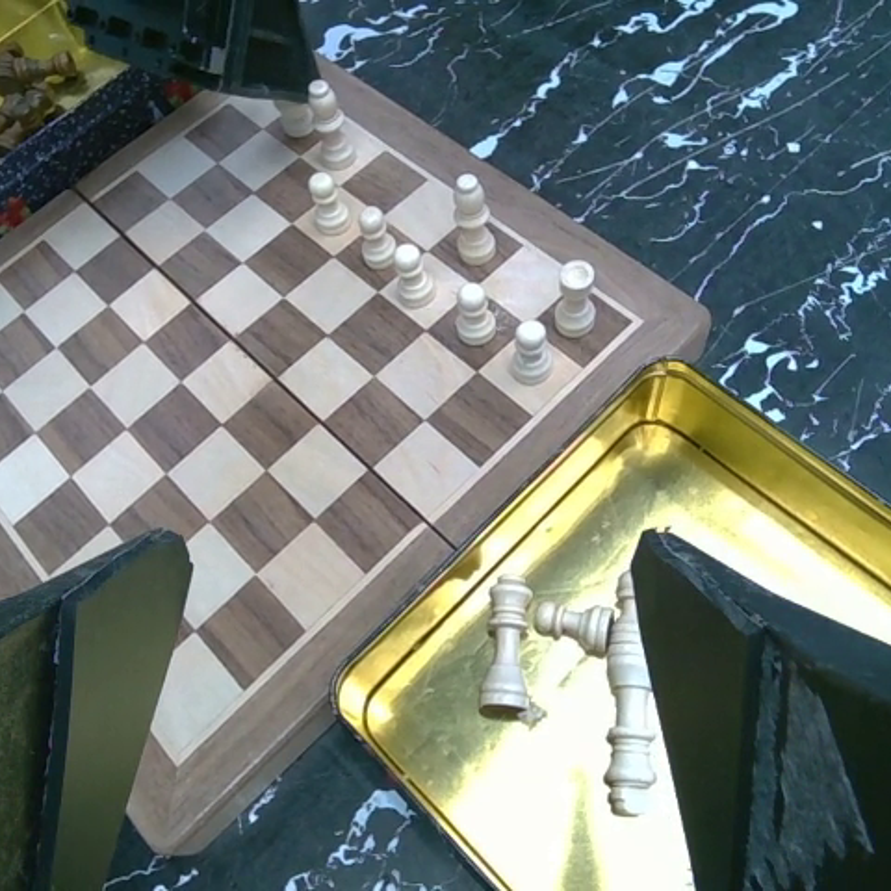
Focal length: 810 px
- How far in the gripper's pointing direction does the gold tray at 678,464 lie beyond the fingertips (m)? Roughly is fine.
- 0.12 metres
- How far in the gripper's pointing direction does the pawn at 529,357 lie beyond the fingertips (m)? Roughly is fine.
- 0.15 metres
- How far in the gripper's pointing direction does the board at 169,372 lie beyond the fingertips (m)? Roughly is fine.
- 0.17 metres
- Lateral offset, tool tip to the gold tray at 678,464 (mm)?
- 101 millimetres to the right
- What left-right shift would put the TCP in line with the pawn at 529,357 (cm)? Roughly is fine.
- 4 centimetres to the right
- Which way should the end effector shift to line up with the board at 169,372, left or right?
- left
